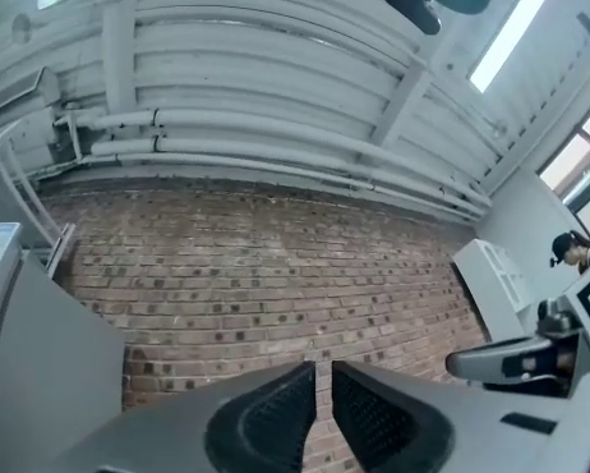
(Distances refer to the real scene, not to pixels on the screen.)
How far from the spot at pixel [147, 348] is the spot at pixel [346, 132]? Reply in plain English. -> Taking depth into account, the spot at pixel [346, 132] and the spot at pixel [147, 348] are 183.2 cm apart.
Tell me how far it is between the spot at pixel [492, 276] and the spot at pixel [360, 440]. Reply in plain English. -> The distance of the spot at pixel [492, 276] from the spot at pixel [360, 440] is about 162.4 cm.
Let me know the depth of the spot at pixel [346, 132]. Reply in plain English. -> The spot at pixel [346, 132] lies at roughly 147.1 cm from the camera.
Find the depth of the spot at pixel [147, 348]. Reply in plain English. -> The image puts the spot at pixel [147, 348] at a depth of 57.3 cm.
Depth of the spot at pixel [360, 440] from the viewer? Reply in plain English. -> In this image, the depth of the spot at pixel [360, 440] is roughly 5.9 cm.
